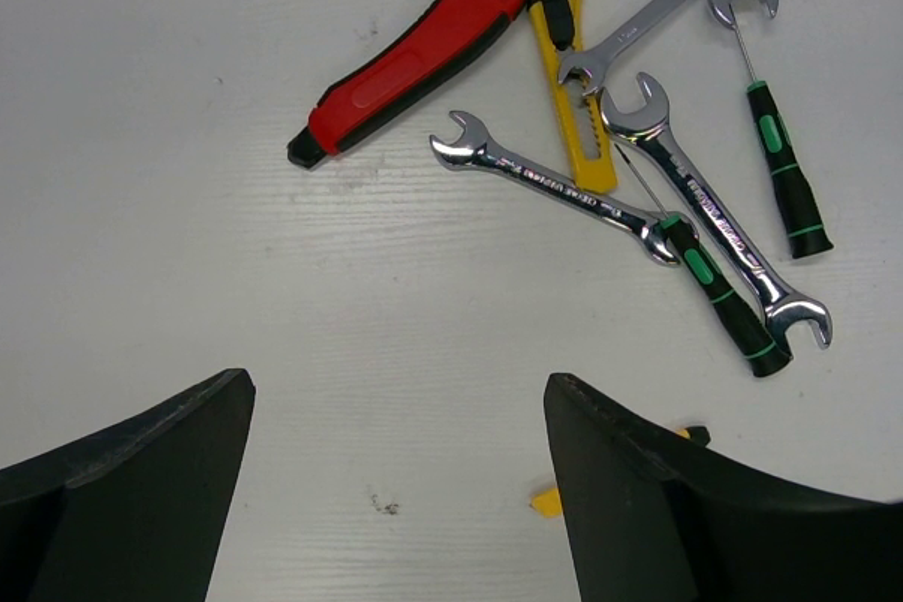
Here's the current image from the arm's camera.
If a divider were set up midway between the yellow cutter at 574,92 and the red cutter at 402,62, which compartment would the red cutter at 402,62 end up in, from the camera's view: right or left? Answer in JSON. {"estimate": "left"}
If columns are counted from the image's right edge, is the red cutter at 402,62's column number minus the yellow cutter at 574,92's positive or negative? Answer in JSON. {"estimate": "positive"}
